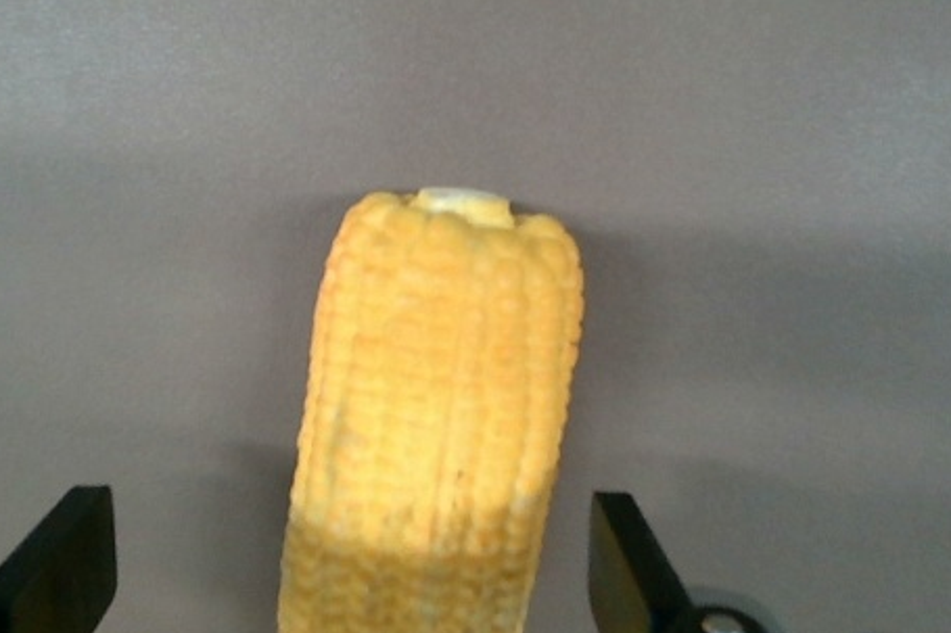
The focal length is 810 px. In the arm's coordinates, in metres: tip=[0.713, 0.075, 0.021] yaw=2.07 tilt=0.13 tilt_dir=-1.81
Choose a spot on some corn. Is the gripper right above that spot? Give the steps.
Corn: at (452, 295)
Going straight down, the gripper lands at: (359, 510)
Error right in the image ≈ 0.020 m
Error up in the image ≈ 0.047 m
Image right, in the arm's axes = (cos(yaw), sin(yaw)) = (cos(2.07), sin(2.07)) = (-0.479, 0.878)
Image up, in the arm's axes = (-sin(yaw), cos(yaw)) = (-0.878, -0.479)
Move = error right × image right + error up × image up = 0.020 × (-0.479, 0.878) + 0.047 × (-0.878, -0.479) = (-0.051, -0.005) m
Goal = tip + move = (0.713, 0.075) + (-0.051, -0.005) = (0.662, 0.070) m
Length of the move = √((-0.051)² + (-0.005)²) = 0.051 m
Lined up (within 0.02 m)? 0.051 ≥ 0.02, so no
